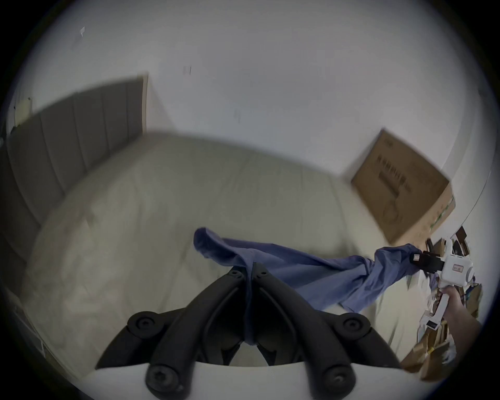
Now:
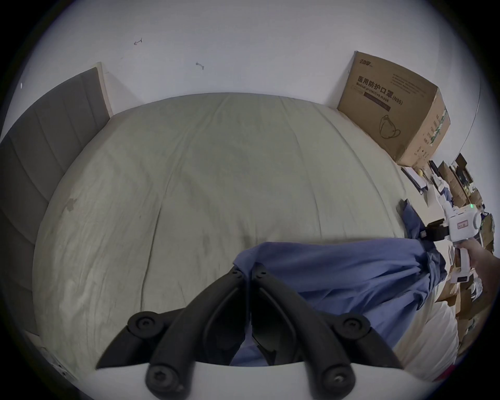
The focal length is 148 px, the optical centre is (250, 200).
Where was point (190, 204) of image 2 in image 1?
[201, 273]
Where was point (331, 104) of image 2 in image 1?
[346, 176]
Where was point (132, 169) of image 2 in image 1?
[156, 218]
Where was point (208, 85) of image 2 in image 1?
[239, 135]
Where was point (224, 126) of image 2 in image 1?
[243, 197]
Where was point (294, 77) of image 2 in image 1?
[318, 147]
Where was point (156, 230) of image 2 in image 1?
[172, 286]
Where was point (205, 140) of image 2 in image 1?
[223, 211]
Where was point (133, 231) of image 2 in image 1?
[153, 279]
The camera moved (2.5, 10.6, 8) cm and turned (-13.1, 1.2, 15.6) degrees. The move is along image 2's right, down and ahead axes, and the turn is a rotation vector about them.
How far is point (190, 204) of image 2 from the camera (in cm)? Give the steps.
In image 1: (201, 273)
Lens distortion: too large to triangulate
Depth by eye ≈ 22.7 cm
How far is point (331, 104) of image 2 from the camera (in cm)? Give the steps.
In image 1: (346, 176)
Lens distortion: too large to triangulate
Depth by eye ≈ 79.7 cm
